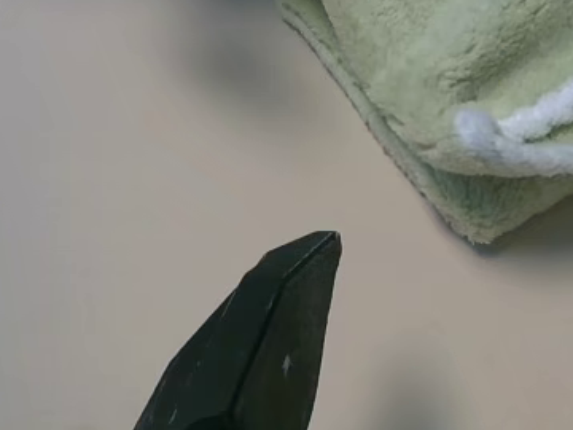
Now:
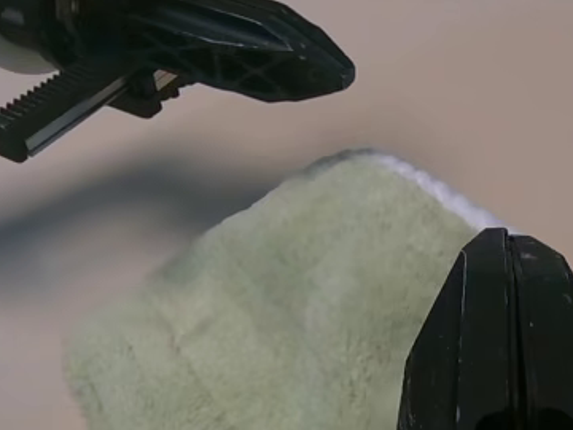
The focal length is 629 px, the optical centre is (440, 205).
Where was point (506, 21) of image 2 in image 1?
out of view
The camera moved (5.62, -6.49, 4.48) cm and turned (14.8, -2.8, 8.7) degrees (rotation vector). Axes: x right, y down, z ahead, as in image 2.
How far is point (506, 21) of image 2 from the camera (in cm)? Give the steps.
Match in image 1: out of view, so can't triangulate
Estimated depth ≈ 41.2 cm
